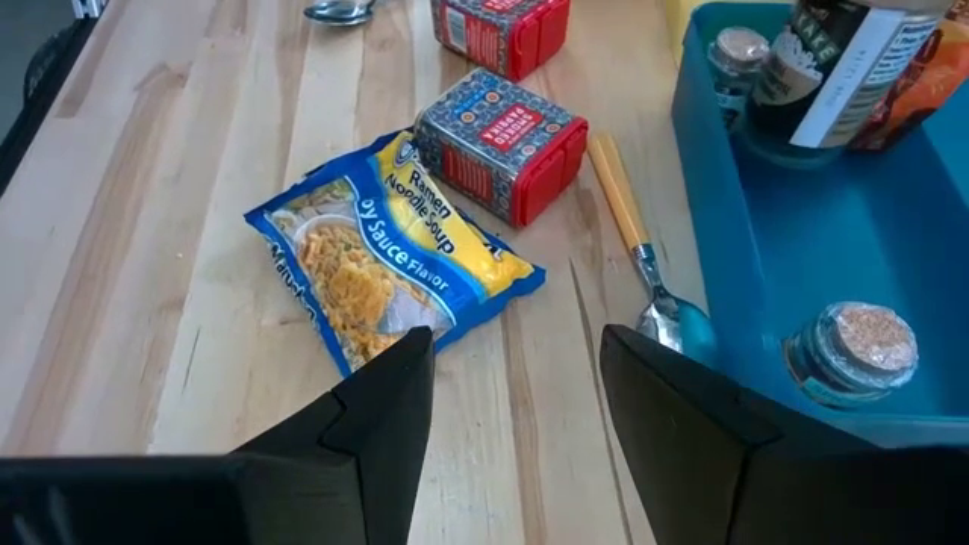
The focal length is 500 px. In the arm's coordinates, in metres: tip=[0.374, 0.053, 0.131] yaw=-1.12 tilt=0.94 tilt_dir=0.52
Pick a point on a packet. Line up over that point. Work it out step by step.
Packet: at (391, 267)
Where the gripper would land: (531, 477)
Offset right in the picture ≈ -0.066 m
Offset up in the picture ≈ 0.092 m
Picture right, in the arm's axes = (cos(yaw), sin(yaw)) = (cos(-1.12), sin(-1.12)) = (0.436, -0.900)
Picture up, in the arm's axes = (-sin(yaw), cos(yaw)) = (0.900, 0.436)
Move = offset right × picture right + offset up × picture up = -0.066 × (0.436, -0.900) + 0.092 × (0.900, 0.436) = (0.054, 0.100) m
Goal = tip + move = (0.374, 0.053) + (0.054, 0.100) = (0.428, 0.153) m
Length of the move = √(0.054² + 0.100²) = 0.114 m
Lined up to begin with (within 0.02 m)? 0.114 ≥ 0.02, so no
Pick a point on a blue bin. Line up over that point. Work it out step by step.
Blue bin: at (845, 232)
Where the gripper would land: (531, 477)
Offset right in the picture ≈ 0.193 m
Offset up in the picture ≈ 0.135 m
Picture right, in the arm's axes = (cos(yaw), sin(yaw)) = (cos(-1.12), sin(-1.12)) = (0.436, -0.900)
Picture up, in the arm's axes = (-sin(yaw), cos(yaw)) = (0.900, 0.436)
Move = offset right × picture right + offset up × picture up = 0.193 × (0.436, -0.900) + 0.135 × (0.900, 0.436) = (0.206, -0.115) m
Goal = tip + move = (0.374, 0.053) + (0.206, -0.115) = (0.580, -0.062) m
Length of the move = √(0.206² + (-0.115)²) = 0.236 m
Lined up to begin with (within 0.02 m)? 0.236 ≥ 0.02, so no
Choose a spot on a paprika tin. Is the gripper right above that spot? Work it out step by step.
Paprika tin: at (500, 138)
Where the gripper would land: (531, 477)
Offset right in the picture ≈ -0.010 m
Offset up in the picture ≈ 0.169 m
Picture right, in the arm's axes = (cos(yaw), sin(yaw)) = (cos(-1.12), sin(-1.12)) = (0.436, -0.900)
Picture up, in the arm's axes = (-sin(yaw), cos(yaw)) = (0.900, 0.436)
Move = offset right × picture right + offset up × picture up = -0.010 × (0.436, -0.900) + 0.169 × (0.900, 0.436) = (0.148, 0.083) m
Goal = tip + move = (0.374, 0.053) + (0.148, 0.083) = (0.522, 0.136) m
Length of the move = √(0.148² + 0.083²) = 0.170 m
Lined up (within 0.02 m)? 0.170 ≥ 0.02, so no
